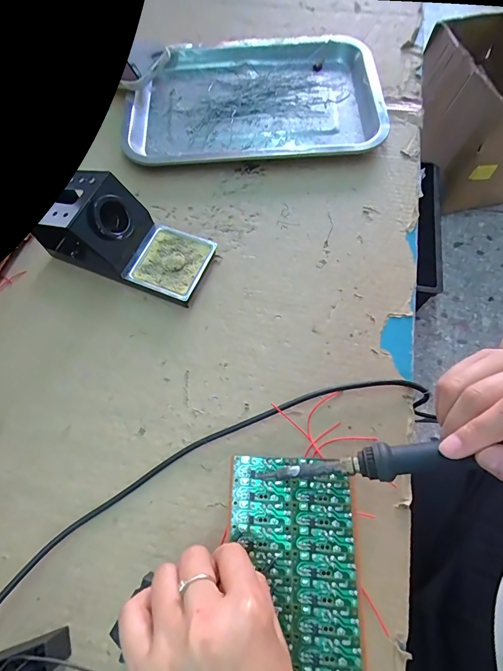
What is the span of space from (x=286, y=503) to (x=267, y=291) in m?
0.189

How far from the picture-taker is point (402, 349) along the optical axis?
32.2cm

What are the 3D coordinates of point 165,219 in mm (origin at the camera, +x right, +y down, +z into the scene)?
(-95, -128, 391)

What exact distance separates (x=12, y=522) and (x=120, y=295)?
0.690 feet

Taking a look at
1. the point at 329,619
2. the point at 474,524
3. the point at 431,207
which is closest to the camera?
the point at 329,619

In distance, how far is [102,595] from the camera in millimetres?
261

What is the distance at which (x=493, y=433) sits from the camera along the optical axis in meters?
0.188

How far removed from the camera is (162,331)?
1.112 ft

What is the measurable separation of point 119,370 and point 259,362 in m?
0.130

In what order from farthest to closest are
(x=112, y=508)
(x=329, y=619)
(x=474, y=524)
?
(x=474, y=524), (x=112, y=508), (x=329, y=619)

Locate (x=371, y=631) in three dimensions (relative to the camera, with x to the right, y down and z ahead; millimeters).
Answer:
(83, 205, 245)

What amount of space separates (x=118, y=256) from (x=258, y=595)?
0.290 meters

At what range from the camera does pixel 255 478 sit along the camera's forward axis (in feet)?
0.907

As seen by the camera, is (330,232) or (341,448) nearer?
(341,448)

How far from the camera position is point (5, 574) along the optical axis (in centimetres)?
26.5

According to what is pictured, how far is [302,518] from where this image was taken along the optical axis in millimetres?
265

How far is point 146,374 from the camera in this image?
324 millimetres

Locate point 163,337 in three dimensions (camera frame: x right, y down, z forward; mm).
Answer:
(-83, 2, 336)

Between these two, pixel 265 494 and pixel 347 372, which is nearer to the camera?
pixel 265 494

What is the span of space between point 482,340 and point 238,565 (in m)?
1.172

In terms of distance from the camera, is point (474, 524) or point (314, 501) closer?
point (314, 501)

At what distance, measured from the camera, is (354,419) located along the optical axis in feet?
0.984

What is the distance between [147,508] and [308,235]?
29.6 cm
